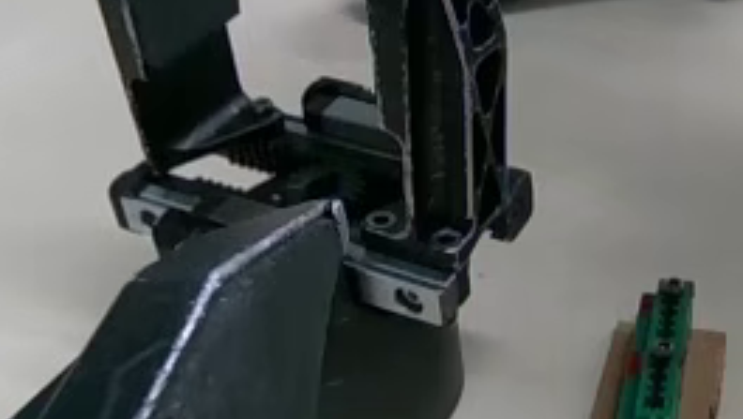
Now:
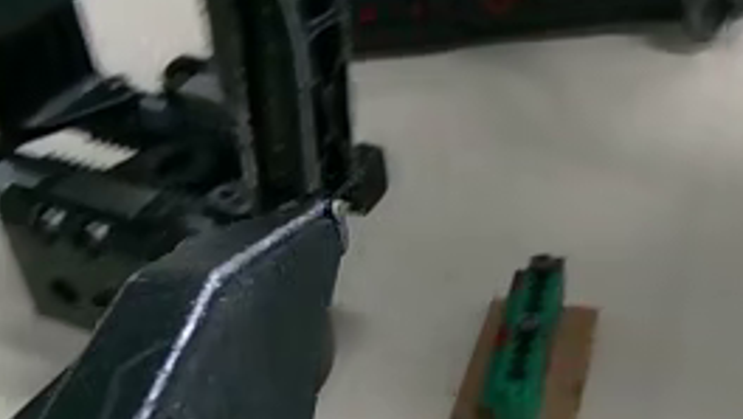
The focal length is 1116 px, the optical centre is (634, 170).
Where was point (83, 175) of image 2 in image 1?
[231, 198]
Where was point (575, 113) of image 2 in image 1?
[686, 133]
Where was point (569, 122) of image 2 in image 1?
[681, 142]
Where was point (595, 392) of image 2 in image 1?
out of view
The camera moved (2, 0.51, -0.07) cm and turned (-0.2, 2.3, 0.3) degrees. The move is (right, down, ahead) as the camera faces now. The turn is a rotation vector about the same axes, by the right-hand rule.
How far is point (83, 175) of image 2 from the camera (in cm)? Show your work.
Same point in image 1: (231, 198)
Lens distortion: small
Without the rotation = (231, 198) rotated by (0.2, -2.3, -0.3) degrees = (180, 197)
Disparity in x = 180 - 83 = 97 px
Pixels from centre = 180 - 634 = -454 px
Depth = (focal length · move right - pixels from centre · move ahead) / disparity = (1116 · 2 - (-454) · (-0.07)) / 97 = (2232 - 31.78) / 97 = 2200.22 / 97 = 22.7 cm
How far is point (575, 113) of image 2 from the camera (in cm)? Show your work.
Same point in image 1: (686, 133)
Lens distortion: small
Without the rotation = (686, 133) rotated by (0.2, -2.3, -0.3) degrees = (641, 129)
Disparity in x = 641 - 575 = 66 px
Pixels from centre = 641 - 634 = 7 px
Depth = (focal length · move right - pixels from centre · move ahead) / disparity = (1116 · 2 - 7 · (-0.07)) / 66 = (2232 - (-0.49)) / 66 = 2232.49 / 66 = 33.8 cm
